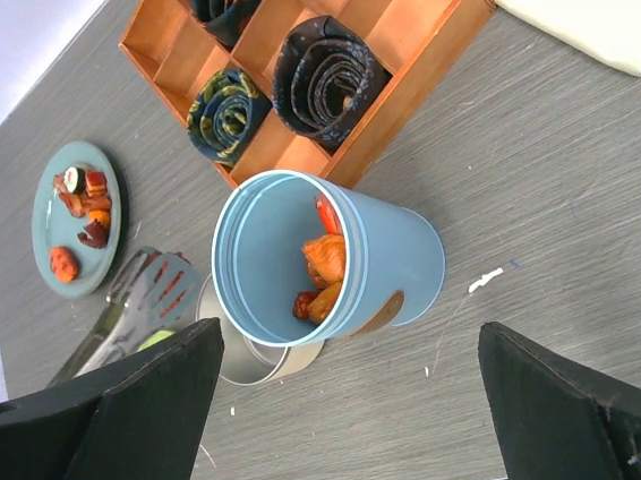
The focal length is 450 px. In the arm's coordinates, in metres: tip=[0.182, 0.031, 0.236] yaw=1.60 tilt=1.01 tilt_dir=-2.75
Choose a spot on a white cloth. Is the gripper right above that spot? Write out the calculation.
White cloth: pixel (631, 34)
Where the gripper would land: (499, 309)
Error right in the picture ≈ 0.093 m
Error up in the picture ≈ 0.181 m
Picture right, in the arm's axes = (cos(yaw), sin(yaw)) = (cos(1.60), sin(1.60)) = (-0.029, 1.000)
Picture up, in the arm's axes = (-sin(yaw), cos(yaw)) = (-1.000, -0.029)
Move = error right * picture right + error up * picture up = 0.093 * (-0.029, 1.000) + 0.181 * (-1.000, -0.029) = (-0.184, 0.088) m
New position = tip + move = (0.182, 0.031) + (-0.184, 0.088) = (-0.002, 0.119) m
Length of the move = sqrt((-0.184)^2 + 0.088^2) = 0.204 m
Lined up (within 0.02 m)? 0.204 >= 0.02, so no
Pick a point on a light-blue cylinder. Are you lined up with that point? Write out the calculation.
Light-blue cylinder: pixel (395, 254)
Where the gripper would land: (499, 309)
Error right in the picture ≈ -0.043 m
Error up in the picture ≈ 0.038 m
Picture right, in the arm's axes = (cos(yaw), sin(yaw)) = (cos(1.60), sin(1.60)) = (-0.029, 1.000)
Picture up, in the arm's axes = (-sin(yaw), cos(yaw)) = (-1.000, -0.029)
Move = error right * picture right + error up * picture up = -0.043 * (-0.029, 1.000) + 0.038 * (-1.000, -0.029) = (-0.037, -0.044) m
New position = tip + move = (0.182, 0.031) + (-0.037, -0.044) = (0.145, -0.013) m
Length of the move = sqrt((-0.037)^2 + (-0.044)^2) = 0.057 m
Lined up (within 0.02 m)? 0.057 >= 0.02, so no
